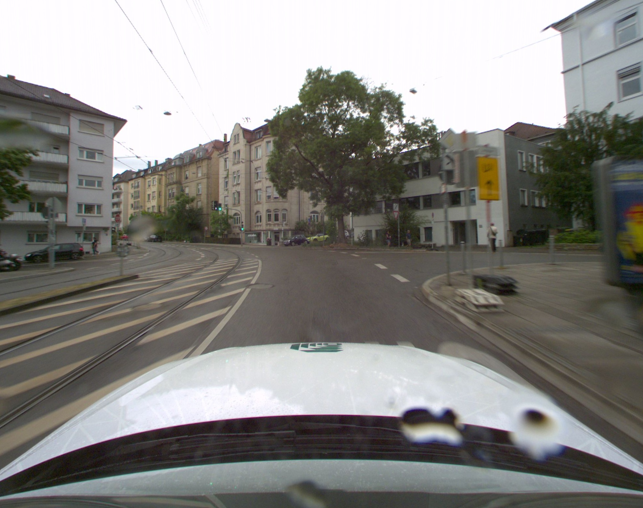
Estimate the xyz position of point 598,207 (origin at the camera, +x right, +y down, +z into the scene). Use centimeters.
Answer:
(401, -67, 466)

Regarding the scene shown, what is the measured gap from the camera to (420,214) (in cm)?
3154

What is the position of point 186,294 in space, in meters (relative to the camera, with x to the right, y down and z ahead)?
(-3.32, 0.98, 7.74)

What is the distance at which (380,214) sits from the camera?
34955mm

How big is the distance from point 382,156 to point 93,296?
25574 mm

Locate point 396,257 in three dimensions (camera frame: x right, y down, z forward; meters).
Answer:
(3.63, 0.14, 15.69)

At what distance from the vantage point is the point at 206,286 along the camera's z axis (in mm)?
8957

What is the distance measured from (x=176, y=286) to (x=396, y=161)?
95.3 ft

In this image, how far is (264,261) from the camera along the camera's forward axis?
53.4ft

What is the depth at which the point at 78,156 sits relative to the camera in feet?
99.5

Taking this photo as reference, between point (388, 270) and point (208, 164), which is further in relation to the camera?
point (208, 164)

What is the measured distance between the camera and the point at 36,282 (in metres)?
11.6

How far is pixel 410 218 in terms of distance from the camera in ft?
93.8

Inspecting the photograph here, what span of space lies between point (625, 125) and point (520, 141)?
902 cm

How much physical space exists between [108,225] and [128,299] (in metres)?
30.9

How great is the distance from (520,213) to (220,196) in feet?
164

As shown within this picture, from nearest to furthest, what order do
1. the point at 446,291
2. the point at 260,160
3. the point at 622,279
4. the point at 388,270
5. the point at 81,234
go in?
the point at 622,279, the point at 446,291, the point at 388,270, the point at 81,234, the point at 260,160

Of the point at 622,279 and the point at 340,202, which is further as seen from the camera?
the point at 340,202

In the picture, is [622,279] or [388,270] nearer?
[622,279]

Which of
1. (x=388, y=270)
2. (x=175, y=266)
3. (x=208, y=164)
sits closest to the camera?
(x=388, y=270)

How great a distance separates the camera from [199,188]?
65.6 m

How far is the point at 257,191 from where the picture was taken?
5458cm

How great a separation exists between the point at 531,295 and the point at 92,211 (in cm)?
4224
